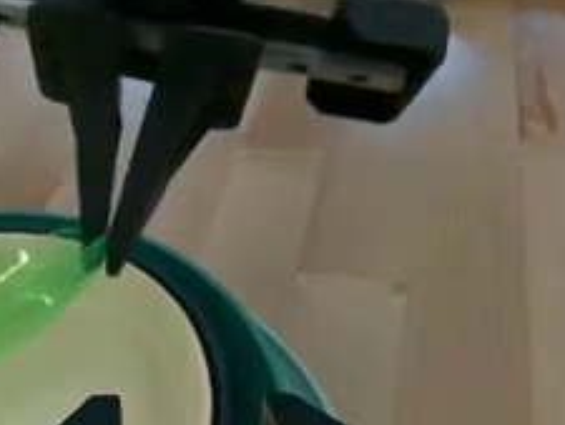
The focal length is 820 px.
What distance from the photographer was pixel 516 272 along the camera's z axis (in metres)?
0.362

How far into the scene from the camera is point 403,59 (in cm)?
27.2

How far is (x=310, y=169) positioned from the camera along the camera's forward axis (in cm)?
42.9

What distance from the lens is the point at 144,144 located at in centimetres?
24.8

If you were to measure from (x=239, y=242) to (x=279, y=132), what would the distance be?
0.096 meters

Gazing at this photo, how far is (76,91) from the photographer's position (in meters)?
0.247

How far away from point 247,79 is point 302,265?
12.5cm

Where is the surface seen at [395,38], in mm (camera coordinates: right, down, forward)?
(31, -51, 258)

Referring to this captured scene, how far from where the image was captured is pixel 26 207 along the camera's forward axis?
1.368ft

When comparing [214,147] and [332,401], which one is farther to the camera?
[214,147]

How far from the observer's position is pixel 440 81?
489 millimetres

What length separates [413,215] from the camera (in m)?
0.395

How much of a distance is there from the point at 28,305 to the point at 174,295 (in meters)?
0.054

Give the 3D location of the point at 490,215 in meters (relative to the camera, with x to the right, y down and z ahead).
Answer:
(0.090, 0.002, 0.392)

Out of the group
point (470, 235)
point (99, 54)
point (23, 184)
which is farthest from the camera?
point (23, 184)

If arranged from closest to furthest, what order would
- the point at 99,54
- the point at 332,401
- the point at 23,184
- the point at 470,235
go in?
the point at 99,54 < the point at 332,401 < the point at 470,235 < the point at 23,184

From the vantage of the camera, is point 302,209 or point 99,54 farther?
point 302,209

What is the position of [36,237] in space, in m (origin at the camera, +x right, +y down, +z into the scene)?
(-0.096, 0.009, 0.307)

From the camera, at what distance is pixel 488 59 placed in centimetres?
50.5

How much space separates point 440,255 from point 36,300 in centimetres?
17.8

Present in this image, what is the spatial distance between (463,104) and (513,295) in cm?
14.8

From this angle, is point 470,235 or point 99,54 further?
point 470,235

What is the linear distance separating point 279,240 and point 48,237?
0.118 meters
